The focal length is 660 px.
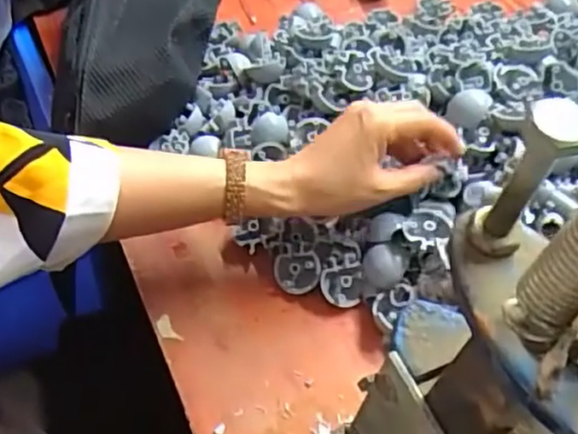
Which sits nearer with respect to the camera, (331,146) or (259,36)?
(331,146)

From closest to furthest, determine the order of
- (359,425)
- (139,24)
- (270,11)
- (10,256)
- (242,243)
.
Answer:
(359,425) < (10,256) < (242,243) < (139,24) < (270,11)

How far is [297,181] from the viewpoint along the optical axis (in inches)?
18.53

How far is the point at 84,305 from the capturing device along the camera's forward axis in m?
0.697

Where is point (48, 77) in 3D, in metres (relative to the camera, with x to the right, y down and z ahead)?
(-0.260, -0.151, 0.702)

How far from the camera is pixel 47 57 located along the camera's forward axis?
28.02 inches

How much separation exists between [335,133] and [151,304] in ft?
0.649

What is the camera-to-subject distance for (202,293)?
0.525m

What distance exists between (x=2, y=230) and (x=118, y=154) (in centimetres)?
9.3

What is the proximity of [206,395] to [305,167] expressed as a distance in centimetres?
17.8

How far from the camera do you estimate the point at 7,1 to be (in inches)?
30.00

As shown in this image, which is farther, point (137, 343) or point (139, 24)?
point (137, 343)

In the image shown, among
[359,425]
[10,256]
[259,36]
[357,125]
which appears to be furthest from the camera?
[259,36]

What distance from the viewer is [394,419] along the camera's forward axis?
254 mm

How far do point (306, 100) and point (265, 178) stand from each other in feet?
0.568

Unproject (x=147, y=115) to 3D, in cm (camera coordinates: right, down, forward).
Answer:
(-12.8, -9.1, 59.2)

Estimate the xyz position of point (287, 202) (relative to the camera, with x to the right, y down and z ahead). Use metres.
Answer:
(-0.002, -0.010, 0.473)

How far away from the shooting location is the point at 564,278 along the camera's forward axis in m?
0.148

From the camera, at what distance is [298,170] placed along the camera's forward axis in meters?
0.475

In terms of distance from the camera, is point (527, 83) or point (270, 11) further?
point (270, 11)

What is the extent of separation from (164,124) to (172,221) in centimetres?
15.8

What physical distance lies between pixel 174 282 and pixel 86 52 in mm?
224

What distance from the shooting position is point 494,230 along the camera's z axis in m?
0.184
